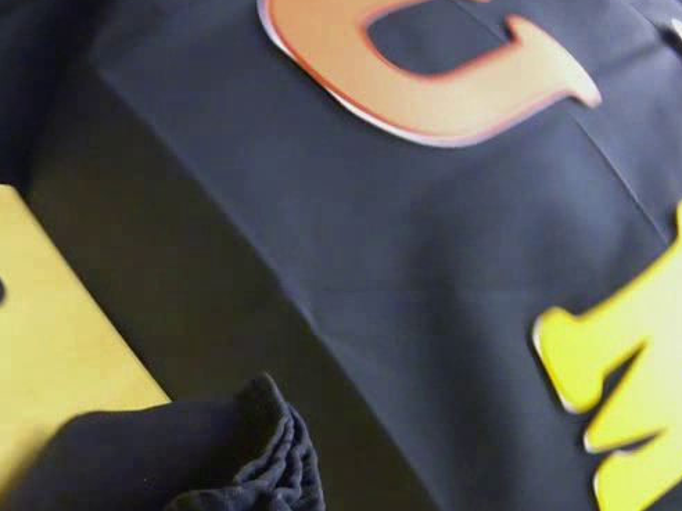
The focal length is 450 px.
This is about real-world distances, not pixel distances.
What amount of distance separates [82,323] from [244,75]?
1.038ft

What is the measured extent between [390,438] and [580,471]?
0.749 feet

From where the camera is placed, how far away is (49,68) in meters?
0.378

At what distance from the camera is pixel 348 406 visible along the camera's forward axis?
14.47 inches

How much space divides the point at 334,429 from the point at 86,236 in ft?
1.073

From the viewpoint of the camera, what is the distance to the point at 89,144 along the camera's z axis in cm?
37.5

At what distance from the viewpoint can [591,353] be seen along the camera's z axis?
375 mm

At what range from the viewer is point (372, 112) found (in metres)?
0.370

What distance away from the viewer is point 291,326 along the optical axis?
36.5cm

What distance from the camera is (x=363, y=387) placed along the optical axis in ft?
1.202

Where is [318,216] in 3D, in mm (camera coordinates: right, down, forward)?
(-18, -36, 366)

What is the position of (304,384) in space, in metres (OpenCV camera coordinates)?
(-0.030, 0.126, 0.368)

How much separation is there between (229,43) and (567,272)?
1.244ft

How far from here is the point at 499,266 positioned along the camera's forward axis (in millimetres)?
372

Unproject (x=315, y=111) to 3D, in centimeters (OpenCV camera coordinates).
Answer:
(-1.5, -14.2, 36.8)

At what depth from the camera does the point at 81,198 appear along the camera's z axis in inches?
15.32

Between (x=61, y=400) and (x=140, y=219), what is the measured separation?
0.198 metres

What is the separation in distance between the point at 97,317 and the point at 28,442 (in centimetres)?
20.3

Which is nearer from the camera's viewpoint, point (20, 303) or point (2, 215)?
point (20, 303)
